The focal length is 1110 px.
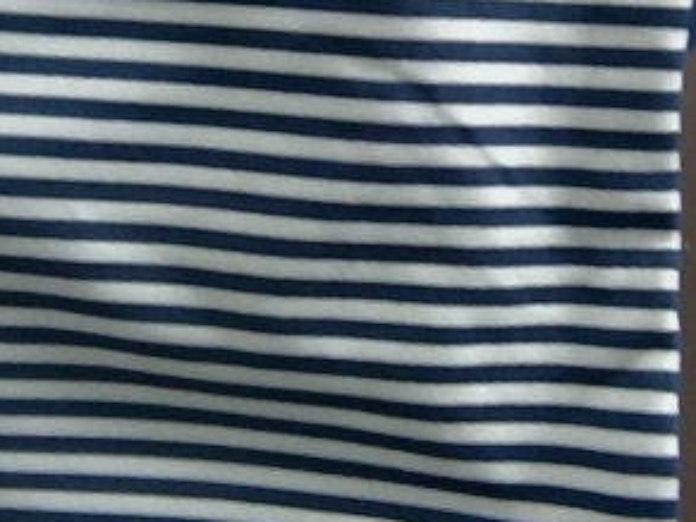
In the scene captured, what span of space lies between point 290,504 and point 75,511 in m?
0.038

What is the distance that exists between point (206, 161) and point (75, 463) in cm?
5.9

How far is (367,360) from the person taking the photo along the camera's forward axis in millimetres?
187

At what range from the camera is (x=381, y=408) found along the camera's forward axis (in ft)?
0.623

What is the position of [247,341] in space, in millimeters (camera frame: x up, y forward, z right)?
(-13, 190, -17)

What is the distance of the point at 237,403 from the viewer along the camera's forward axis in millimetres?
195

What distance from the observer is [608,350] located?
0.606 feet

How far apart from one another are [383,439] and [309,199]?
0.043 meters

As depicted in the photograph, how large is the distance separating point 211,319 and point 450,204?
4.5cm

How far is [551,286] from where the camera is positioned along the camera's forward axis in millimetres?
183

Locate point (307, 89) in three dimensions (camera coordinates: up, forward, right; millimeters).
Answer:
(28, 178, -7)

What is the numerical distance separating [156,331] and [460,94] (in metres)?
0.065

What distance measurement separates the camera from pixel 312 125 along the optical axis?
7.07 inches

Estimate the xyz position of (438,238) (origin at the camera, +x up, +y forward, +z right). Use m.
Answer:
(0.004, 0.181, 0.015)

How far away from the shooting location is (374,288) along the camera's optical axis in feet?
0.604

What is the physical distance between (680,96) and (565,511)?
0.072 m

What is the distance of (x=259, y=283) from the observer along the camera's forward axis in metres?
0.187

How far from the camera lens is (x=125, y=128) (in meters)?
0.184

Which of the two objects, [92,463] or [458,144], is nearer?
[458,144]
